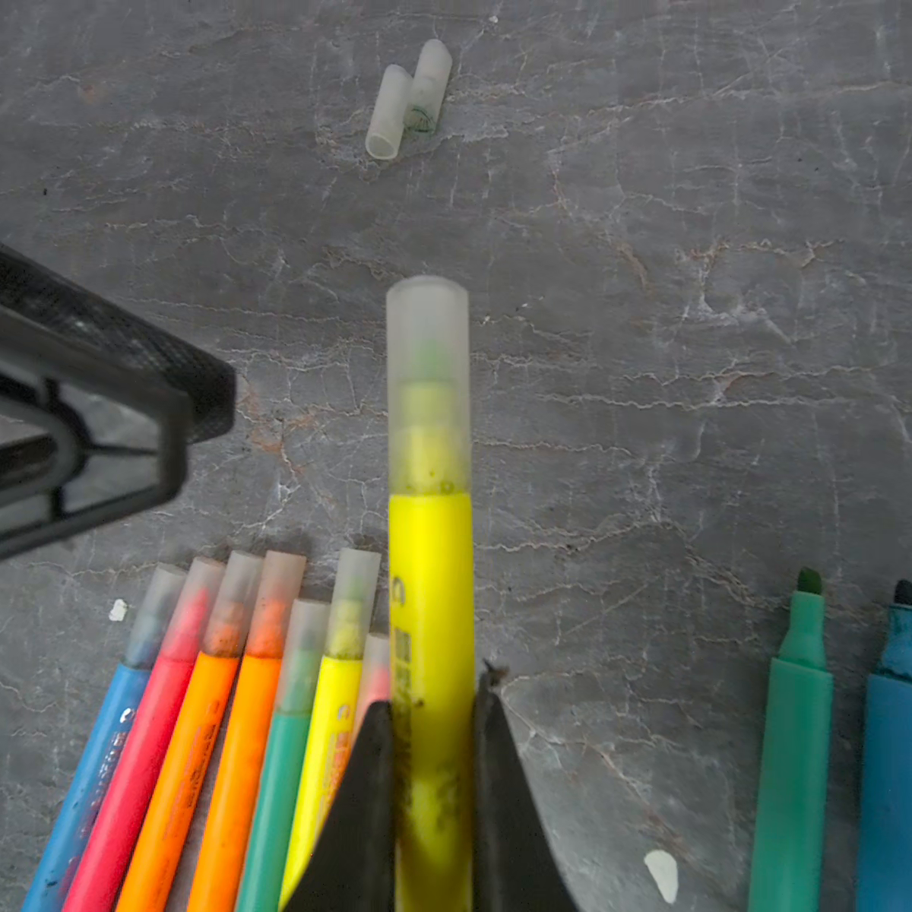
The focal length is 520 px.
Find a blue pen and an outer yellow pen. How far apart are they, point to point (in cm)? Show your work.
Blue pen: pixel (900, 729), depth ≈ 13.7 cm
Outer yellow pen: pixel (429, 422), depth ≈ 8.8 cm
Gap across the image ≈ 14.5 cm
Depth gap = 13.7 − 8.8 = 4.9 cm
Distance = √(gap across the image² + depth gap²) = √(14.5² + 4.9²) = 15.3 cm
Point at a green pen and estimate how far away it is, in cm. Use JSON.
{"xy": [799, 685], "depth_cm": 14.5}
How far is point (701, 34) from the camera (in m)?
0.215
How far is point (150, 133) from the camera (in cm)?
28.8
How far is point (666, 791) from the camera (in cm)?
15.7
